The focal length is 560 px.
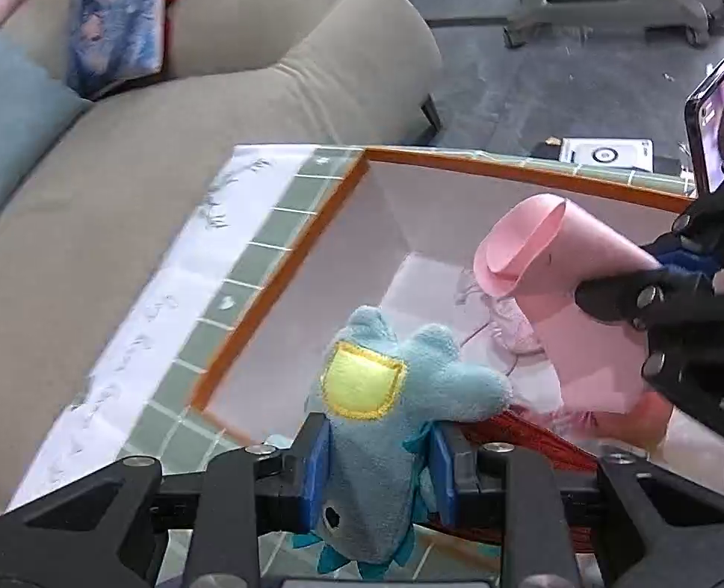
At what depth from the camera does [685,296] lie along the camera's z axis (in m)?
0.119

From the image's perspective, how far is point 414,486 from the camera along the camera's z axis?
125 millimetres

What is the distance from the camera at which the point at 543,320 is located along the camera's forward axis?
0.560 ft

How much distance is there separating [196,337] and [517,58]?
3.622 feet

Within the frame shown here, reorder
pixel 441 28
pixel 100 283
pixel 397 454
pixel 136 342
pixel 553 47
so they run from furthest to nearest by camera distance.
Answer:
1. pixel 441 28
2. pixel 553 47
3. pixel 100 283
4. pixel 136 342
5. pixel 397 454

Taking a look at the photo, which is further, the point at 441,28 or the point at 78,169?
the point at 441,28

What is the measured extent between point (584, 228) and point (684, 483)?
0.087 meters

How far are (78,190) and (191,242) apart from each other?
0.325 meters

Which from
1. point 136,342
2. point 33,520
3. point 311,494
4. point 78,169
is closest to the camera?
point 33,520

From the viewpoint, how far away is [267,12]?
836 millimetres

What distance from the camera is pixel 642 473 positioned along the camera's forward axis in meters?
0.083

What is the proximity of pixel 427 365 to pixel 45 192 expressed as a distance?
911mm

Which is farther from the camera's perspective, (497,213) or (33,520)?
(497,213)

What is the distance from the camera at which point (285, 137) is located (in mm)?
745

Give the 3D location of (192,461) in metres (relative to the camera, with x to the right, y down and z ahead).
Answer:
(-0.137, 0.134, 0.420)

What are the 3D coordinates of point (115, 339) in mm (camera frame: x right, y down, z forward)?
(-263, 48, 551)

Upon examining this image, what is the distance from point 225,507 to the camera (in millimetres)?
79

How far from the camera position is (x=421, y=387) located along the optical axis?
0.392ft

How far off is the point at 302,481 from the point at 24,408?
598mm

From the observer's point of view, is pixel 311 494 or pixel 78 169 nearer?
pixel 311 494

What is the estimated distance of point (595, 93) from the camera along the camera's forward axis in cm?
108.0

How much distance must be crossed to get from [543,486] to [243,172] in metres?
0.598

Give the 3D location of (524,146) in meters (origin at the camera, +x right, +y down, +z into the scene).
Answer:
(0.327, -0.301, 1.069)
